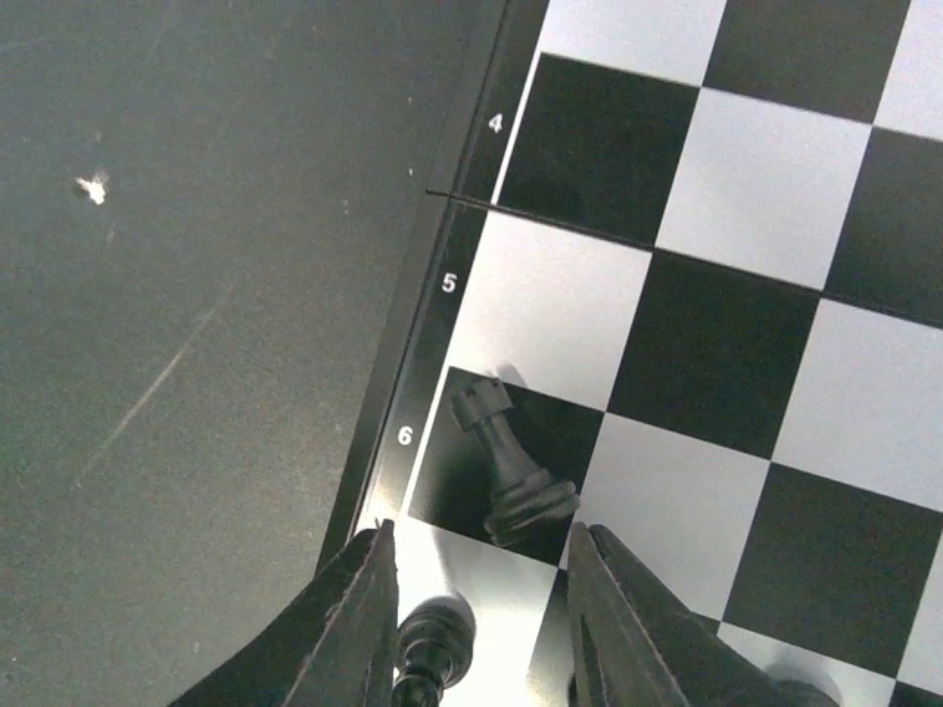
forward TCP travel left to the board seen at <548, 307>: 3 cm.
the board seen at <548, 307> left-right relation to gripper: Right.
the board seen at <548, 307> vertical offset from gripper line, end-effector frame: 3 cm up.
